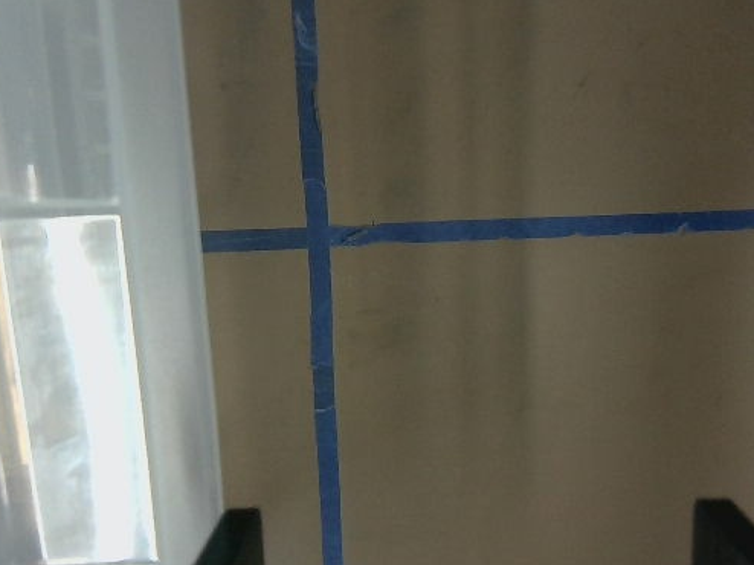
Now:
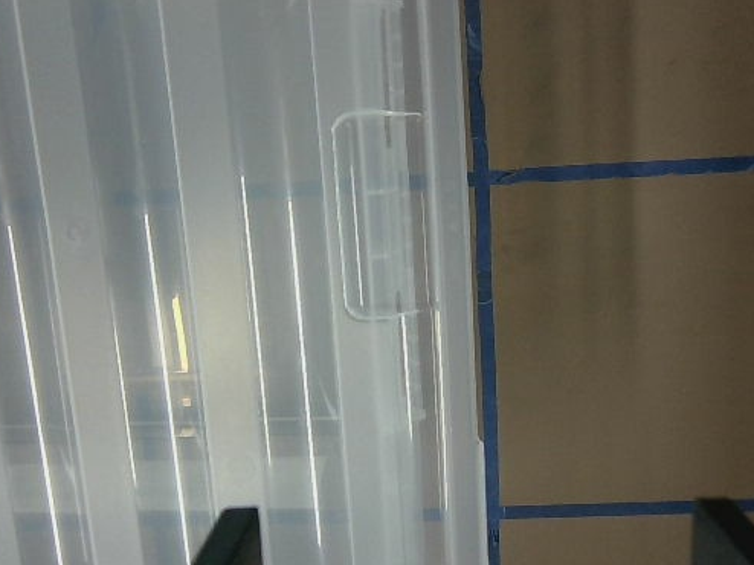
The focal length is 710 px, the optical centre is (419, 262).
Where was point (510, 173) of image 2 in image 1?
[359, 230]
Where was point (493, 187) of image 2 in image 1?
[335, 249]
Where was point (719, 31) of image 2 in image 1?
[646, 42]
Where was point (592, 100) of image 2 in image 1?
[474, 130]
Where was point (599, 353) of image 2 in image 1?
[480, 473]
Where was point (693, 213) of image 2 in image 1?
[606, 287]
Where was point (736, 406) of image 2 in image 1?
[653, 533]
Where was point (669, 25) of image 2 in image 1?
[580, 30]
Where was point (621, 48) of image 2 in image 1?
[515, 59]
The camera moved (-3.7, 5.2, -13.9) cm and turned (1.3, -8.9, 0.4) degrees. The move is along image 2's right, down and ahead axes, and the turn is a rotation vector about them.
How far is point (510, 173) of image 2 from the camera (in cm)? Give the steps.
In image 1: (359, 230)
Lens distortion: small
Corrected for the turn = (359, 230) rotated by (-1.3, 8.9, -0.4) degrees = (469, 246)
Disparity in y = 246 - 173 = 73 px
Pixels from centre = 246 - 262 = -16 px
Depth = (focal length * move down - pixels from centre * move ahead) / disparity = (710 * 5.2 - (-16) * (-13.9)) / 73 = (3692 - 222.4) / 73 = 3469.6 / 73 = 47.5 cm
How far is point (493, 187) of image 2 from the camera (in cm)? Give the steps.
In image 1: (335, 249)
Lens distortion: small
Corrected for the turn = (335, 249) rotated by (-1.3, 8.9, -0.4) degrees = (446, 265)
Disparity in y = 265 - 187 = 78 px
Pixels from centre = 265 - 262 = 3 px
Depth = (focal length * move down - pixels from centre * move ahead) / disparity = (710 * 5.2 - 3 * (-13.9)) / 78 = (3692 - (-41.7)) / 78 = 3733.7 / 78 = 47.9 cm
